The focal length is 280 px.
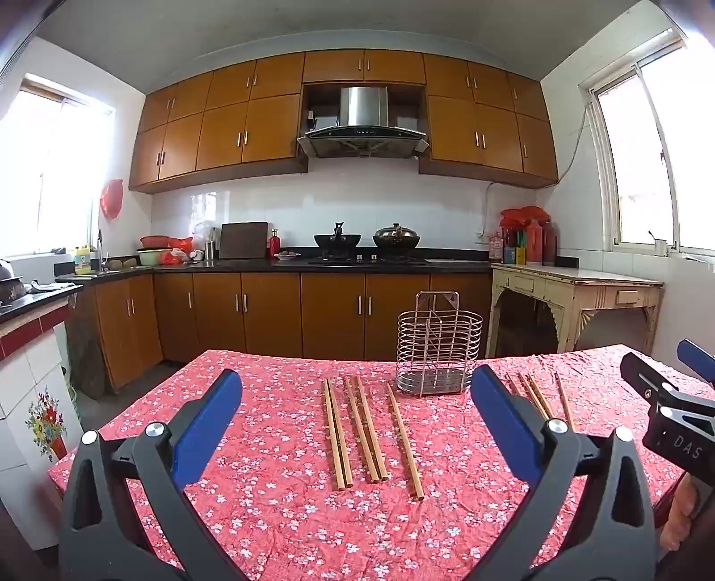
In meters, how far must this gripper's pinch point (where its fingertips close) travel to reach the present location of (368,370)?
0.41

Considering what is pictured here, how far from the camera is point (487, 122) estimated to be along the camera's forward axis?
5.017 feet

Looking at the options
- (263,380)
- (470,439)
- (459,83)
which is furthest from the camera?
(459,83)

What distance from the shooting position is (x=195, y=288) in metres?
1.53

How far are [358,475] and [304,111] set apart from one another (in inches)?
81.27

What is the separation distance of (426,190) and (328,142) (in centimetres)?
82.0

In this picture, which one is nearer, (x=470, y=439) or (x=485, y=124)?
(x=470, y=439)

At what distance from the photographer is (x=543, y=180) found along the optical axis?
65.00 inches

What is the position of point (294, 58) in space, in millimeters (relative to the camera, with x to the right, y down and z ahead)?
(-464, -1715, 1463)

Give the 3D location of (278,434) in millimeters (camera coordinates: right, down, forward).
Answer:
(-102, 186, 311)

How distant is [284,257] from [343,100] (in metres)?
1.21

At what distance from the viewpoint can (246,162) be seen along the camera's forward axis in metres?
1.61

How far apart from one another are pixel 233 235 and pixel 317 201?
0.70 meters

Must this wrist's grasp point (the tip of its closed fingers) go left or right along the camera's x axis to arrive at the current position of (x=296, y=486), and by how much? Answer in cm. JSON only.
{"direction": "left", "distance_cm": 6.2}

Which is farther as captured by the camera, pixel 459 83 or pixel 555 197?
pixel 555 197

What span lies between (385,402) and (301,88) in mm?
1979

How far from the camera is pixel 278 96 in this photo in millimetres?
1522

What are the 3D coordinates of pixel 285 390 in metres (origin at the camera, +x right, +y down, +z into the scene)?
(-0.120, 0.167, 0.430)

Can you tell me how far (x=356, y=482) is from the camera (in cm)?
23.8

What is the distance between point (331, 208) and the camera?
1.99m

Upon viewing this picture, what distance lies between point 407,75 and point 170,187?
2102 mm

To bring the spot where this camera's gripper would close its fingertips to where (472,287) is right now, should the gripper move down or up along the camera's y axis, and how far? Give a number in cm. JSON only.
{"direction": "up", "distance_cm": 5.3}

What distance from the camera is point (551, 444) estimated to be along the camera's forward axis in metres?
0.06

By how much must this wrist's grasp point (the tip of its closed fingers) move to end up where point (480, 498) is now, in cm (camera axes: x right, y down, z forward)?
(12.4, 17.3, 6.7)

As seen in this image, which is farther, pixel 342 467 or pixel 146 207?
pixel 146 207

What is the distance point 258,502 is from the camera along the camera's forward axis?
0.20 meters

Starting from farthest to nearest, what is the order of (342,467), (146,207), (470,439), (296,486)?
(146,207)
(470,439)
(342,467)
(296,486)
